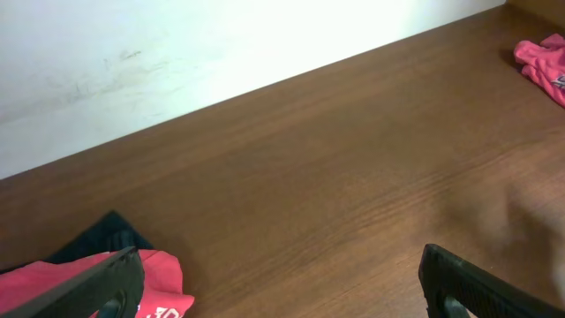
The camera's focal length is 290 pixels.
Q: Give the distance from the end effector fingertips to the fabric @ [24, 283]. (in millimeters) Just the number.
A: 390
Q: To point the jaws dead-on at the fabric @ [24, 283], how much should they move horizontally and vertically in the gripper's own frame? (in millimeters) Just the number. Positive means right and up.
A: (-296, -198)
